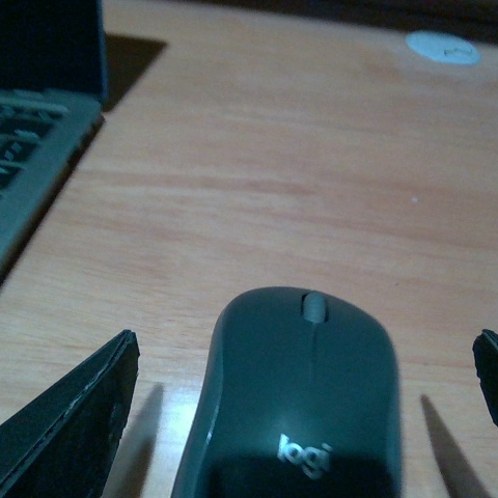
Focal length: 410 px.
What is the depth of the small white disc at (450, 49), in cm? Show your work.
Physical size ≈ 7.2 cm
Opposite edges: (406, 41), (480, 55)
Size in the image = √((480 - 406)² + (55 - 41)²) = 75 px
Distance from the camera = focal length × physical size / size in the image = 410 × 7.2 / 75 = 39.4 cm
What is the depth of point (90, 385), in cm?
7.9
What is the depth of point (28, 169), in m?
0.187
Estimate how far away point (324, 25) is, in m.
0.416
